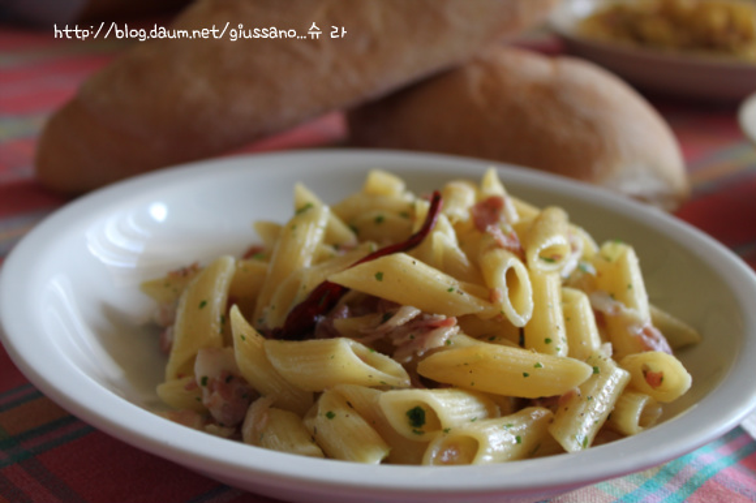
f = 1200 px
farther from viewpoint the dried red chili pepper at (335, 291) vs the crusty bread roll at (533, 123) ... The crusty bread roll.
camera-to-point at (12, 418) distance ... 325 mm.
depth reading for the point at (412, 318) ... 327 mm.
